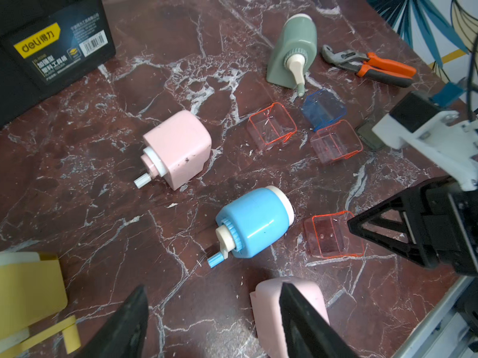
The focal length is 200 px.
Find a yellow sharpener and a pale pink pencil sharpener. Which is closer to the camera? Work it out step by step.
Yellow sharpener: pixel (4, 290), depth ~ 16.0 cm
Pale pink pencil sharpener: pixel (177, 151), depth ~ 21.8 cm
Compare the depths: 16.0 < 21.8
Answer: yellow sharpener
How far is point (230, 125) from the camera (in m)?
0.331
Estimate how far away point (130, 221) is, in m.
0.262
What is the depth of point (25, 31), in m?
0.224
